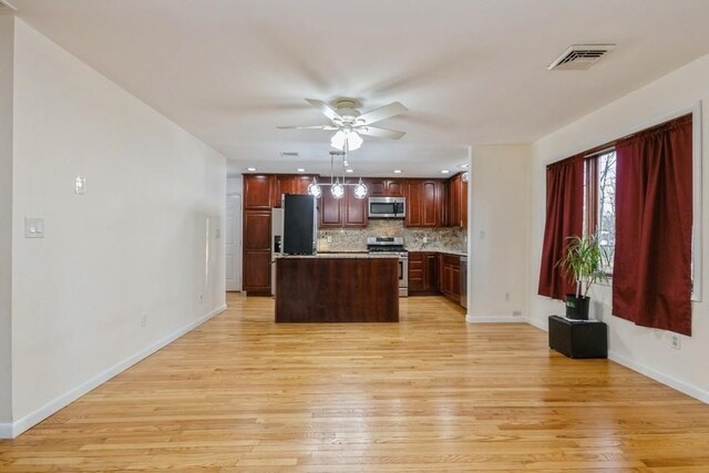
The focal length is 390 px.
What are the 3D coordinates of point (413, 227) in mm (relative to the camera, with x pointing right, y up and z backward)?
(1234, 185, -8070)

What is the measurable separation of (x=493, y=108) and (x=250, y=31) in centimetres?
241

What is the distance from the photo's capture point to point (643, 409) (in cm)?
259

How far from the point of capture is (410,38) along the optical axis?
2.42 m

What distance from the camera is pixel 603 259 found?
3922 millimetres

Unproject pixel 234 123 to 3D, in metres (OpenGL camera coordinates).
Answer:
(-1.31, 1.23, -4.23)

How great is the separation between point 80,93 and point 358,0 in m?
2.11

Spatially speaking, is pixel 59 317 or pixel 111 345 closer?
pixel 59 317

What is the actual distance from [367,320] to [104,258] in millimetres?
3268

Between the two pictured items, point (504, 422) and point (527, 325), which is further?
point (527, 325)

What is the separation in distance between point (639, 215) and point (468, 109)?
1.74 m

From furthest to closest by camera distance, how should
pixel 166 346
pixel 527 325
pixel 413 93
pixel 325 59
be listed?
pixel 527 325 > pixel 166 346 > pixel 413 93 > pixel 325 59

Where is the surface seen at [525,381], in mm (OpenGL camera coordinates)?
(1363, -1155, -3086)

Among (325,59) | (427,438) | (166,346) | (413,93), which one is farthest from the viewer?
(166,346)

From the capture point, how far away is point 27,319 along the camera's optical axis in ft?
7.52

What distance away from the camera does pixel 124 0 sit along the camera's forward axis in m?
2.05

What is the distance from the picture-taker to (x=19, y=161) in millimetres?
2234

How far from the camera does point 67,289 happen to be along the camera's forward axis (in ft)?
8.56

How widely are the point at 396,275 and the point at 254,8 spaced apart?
3857 millimetres

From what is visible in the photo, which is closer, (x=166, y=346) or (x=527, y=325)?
(x=166, y=346)

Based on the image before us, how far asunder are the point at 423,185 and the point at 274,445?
21.2 ft

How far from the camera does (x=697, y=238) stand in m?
2.75

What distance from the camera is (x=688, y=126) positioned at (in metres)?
2.82
